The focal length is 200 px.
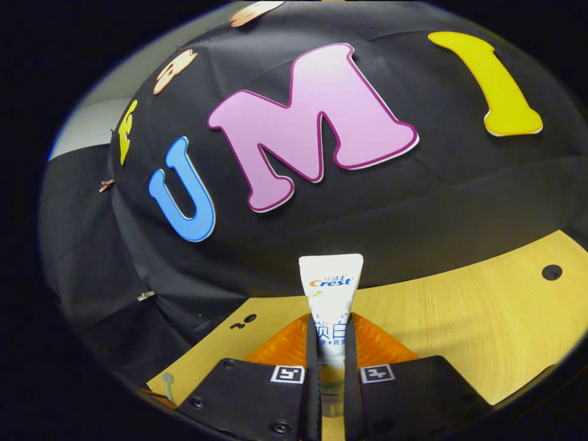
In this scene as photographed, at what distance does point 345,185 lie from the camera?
33.0 centimetres

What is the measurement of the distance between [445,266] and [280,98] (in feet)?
1.69

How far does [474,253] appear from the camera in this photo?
27.7cm

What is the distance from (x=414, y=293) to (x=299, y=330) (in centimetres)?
35.5

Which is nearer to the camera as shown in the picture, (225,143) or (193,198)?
(225,143)

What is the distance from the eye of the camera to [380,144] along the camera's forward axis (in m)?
0.27

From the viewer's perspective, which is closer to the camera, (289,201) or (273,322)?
(289,201)

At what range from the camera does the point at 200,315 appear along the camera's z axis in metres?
0.76

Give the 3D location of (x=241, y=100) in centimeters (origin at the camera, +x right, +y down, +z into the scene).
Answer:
(-12.0, -27.5, 32.2)

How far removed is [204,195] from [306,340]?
1.560 ft

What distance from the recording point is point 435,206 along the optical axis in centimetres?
27.8

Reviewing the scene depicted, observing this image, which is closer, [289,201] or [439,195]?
[439,195]

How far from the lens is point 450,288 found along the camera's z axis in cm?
28.1

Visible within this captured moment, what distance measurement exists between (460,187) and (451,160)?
0.191 ft

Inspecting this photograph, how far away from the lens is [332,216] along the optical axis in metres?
0.37

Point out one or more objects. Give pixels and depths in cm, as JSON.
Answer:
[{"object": "toothpaste", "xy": [330, 288], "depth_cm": 13.1}]

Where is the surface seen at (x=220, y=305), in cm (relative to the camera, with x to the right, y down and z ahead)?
(-33.4, 40.6, 74.4)

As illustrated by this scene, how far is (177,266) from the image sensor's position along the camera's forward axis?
2.320 ft
